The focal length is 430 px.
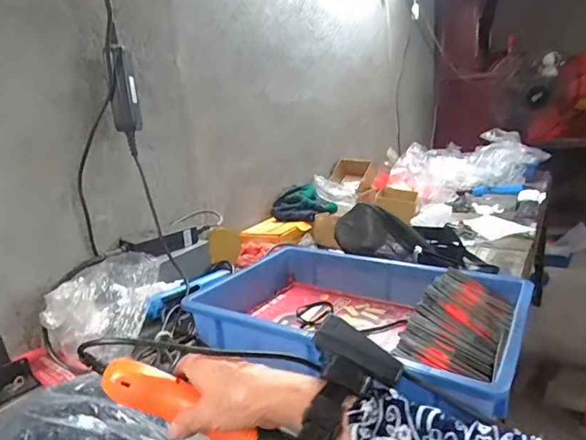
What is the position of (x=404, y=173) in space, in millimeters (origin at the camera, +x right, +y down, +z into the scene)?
(394, -165, 1511)

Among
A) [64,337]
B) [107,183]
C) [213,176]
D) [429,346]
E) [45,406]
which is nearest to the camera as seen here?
[45,406]

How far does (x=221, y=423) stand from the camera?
327 millimetres

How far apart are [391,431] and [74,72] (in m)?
0.65

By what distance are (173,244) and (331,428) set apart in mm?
565

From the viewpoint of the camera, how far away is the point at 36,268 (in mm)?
650

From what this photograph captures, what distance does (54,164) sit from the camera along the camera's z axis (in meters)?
0.67

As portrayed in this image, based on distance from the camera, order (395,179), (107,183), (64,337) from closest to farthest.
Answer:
(64,337), (107,183), (395,179)

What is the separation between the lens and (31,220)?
0.65 metres

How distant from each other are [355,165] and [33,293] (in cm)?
104.3

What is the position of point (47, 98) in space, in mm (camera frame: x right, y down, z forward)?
(-365, -181, 638)

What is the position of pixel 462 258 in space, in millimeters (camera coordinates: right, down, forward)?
(368, 82, 927)

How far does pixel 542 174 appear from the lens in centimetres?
190.0

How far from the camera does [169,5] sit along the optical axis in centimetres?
80.3

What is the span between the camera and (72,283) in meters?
0.63

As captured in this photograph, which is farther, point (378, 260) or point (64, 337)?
point (378, 260)

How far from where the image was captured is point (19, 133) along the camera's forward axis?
645 millimetres

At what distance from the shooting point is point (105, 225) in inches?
29.03

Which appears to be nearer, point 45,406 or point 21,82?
point 45,406

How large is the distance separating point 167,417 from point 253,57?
86.5 cm

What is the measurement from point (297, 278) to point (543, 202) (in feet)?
3.35

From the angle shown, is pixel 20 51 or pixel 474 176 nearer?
pixel 20 51

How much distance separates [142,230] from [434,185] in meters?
1.07
